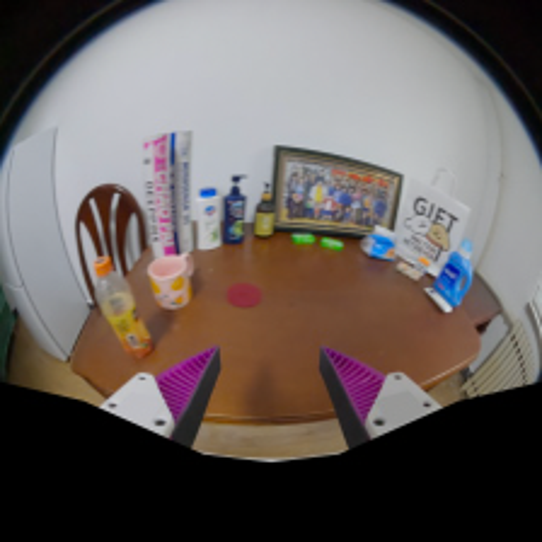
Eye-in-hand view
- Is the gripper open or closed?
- The gripper is open.
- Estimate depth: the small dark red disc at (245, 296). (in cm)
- 53.3 centimetres.
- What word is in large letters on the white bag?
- GIFT
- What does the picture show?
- A gripper faces a brown table holding a mug, several bottles, a framed group photo and a white gift bag against a white wall.
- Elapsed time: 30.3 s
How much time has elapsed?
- The elapsed time is 30.3 s.
